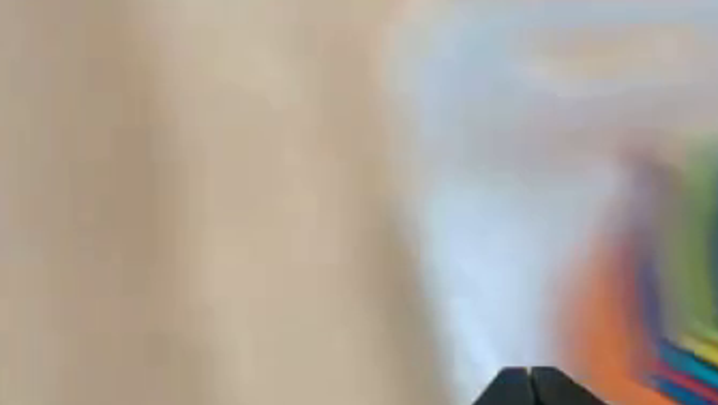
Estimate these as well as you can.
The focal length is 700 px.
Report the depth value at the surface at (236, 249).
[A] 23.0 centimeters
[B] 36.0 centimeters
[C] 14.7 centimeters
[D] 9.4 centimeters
A
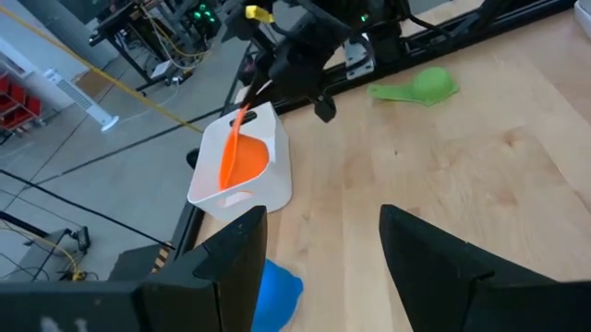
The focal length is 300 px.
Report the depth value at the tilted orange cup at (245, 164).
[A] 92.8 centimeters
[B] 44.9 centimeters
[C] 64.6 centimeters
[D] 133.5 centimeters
B
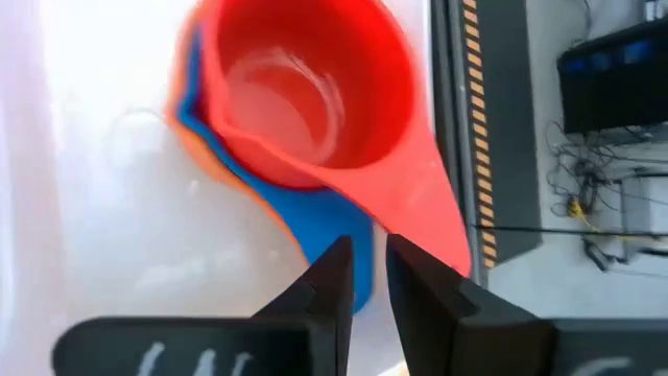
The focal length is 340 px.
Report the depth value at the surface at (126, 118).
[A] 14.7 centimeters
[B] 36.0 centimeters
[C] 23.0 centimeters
A
